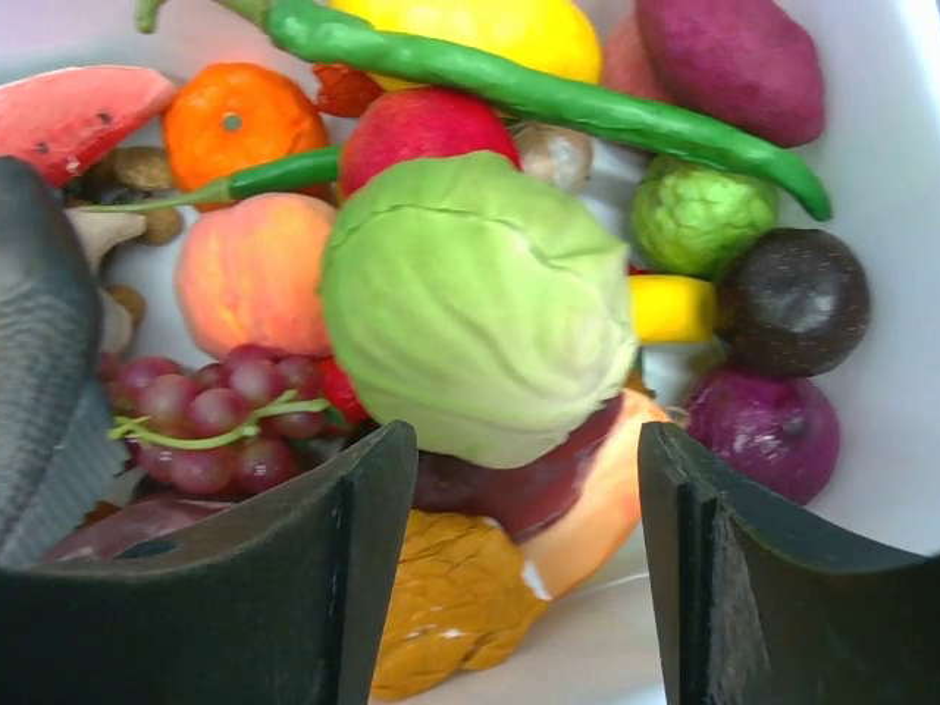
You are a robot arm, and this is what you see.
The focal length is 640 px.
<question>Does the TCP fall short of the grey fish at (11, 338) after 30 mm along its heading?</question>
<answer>Yes.</answer>
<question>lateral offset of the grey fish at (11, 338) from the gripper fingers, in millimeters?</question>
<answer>Left by 173 mm.</answer>
